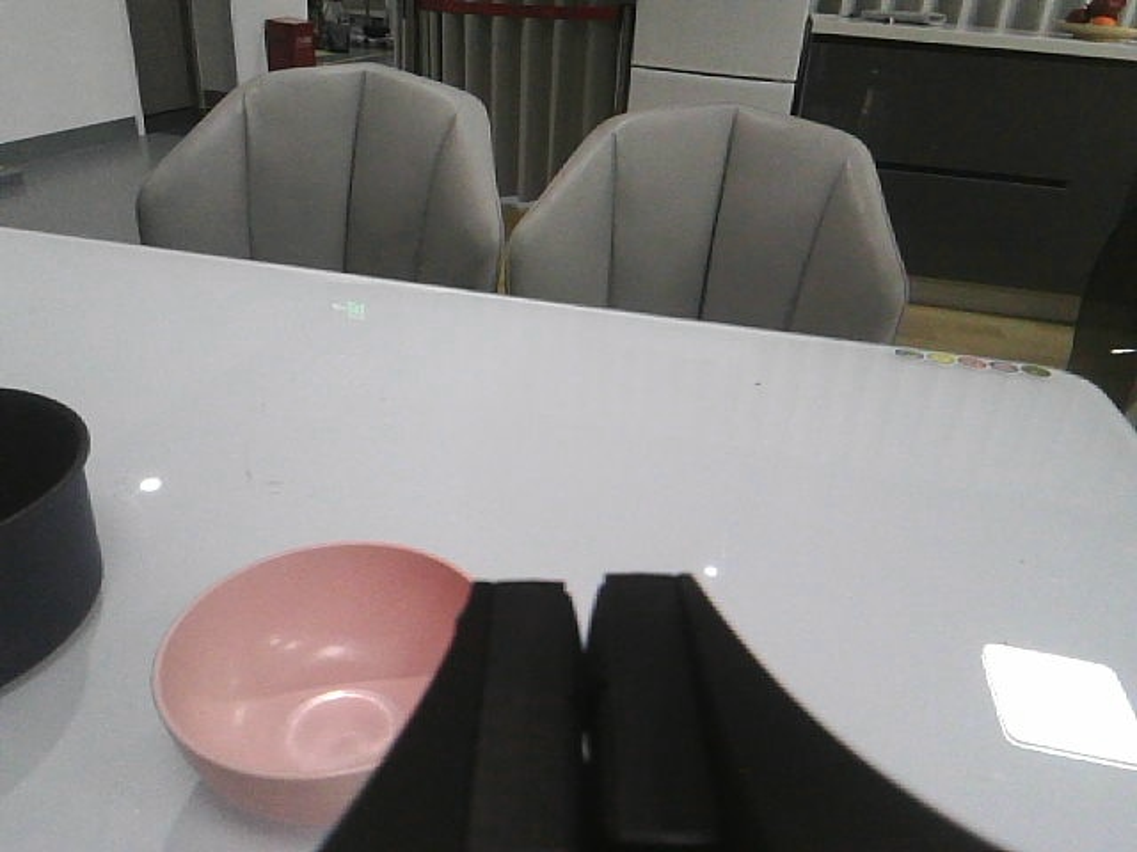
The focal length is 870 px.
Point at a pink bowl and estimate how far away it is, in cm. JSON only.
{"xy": [297, 666], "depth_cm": 39.4}
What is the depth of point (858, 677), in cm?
44.1
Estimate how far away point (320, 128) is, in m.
1.20
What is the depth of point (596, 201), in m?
1.12
